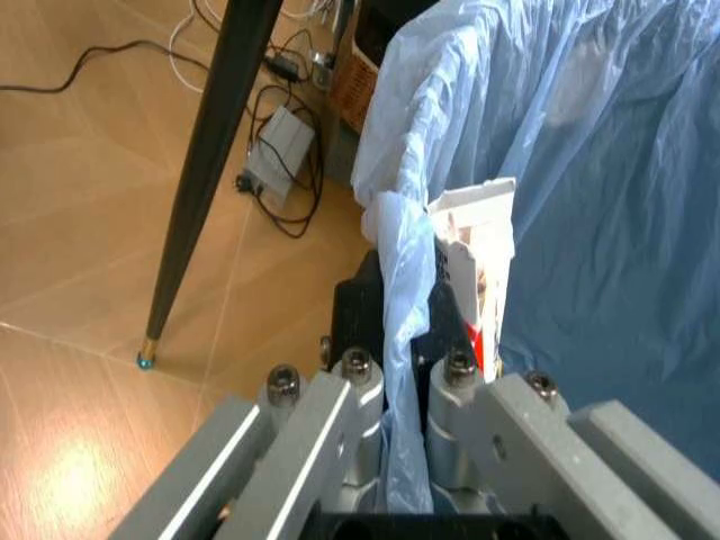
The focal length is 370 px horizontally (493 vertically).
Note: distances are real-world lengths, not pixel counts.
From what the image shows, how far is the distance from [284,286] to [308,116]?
52.7cm

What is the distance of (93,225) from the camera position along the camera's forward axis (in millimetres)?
820

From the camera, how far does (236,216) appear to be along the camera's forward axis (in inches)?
39.33

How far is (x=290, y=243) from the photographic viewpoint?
104.9cm

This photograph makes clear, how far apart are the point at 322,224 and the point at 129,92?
23.32 inches

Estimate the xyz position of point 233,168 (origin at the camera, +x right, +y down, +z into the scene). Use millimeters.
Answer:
(-357, -231, 1048)

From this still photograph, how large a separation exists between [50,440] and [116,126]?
589 millimetres

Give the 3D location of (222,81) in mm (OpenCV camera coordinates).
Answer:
(-147, -159, 396)

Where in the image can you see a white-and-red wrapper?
(483, 262)

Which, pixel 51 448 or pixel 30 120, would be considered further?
pixel 30 120

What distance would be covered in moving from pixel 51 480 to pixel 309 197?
2.565 ft

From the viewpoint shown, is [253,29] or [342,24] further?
[342,24]

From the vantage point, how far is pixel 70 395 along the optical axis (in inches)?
27.05

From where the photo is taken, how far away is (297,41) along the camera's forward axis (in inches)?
54.06

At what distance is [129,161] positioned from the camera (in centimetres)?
91.8

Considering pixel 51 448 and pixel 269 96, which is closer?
pixel 51 448

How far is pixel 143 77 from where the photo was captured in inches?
40.53

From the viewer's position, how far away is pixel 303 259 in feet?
3.44

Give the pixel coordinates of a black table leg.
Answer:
(215,169)
